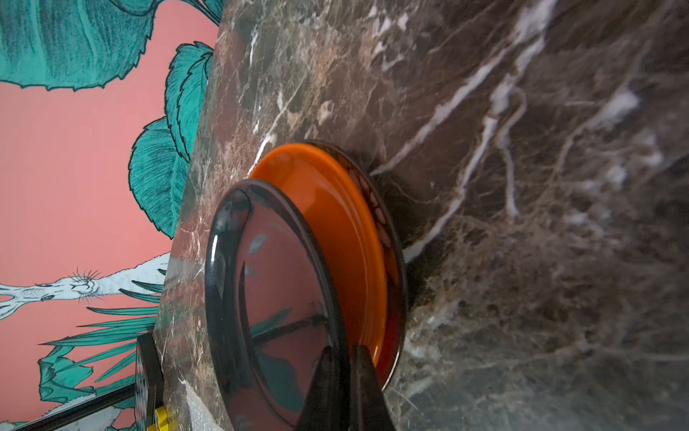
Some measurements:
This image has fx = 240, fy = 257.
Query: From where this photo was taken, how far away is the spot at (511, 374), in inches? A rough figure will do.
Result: 4 in.
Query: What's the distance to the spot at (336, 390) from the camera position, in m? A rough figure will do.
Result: Approximately 0.07 m.
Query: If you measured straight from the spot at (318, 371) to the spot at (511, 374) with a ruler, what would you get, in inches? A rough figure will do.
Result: Estimated: 3 in.
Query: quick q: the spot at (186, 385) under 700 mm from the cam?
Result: Yep
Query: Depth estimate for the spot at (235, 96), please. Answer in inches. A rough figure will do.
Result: It's roughly 10 in from the lens.
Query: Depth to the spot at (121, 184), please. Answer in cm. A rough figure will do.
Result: Roughly 37 cm from the viewpoint.
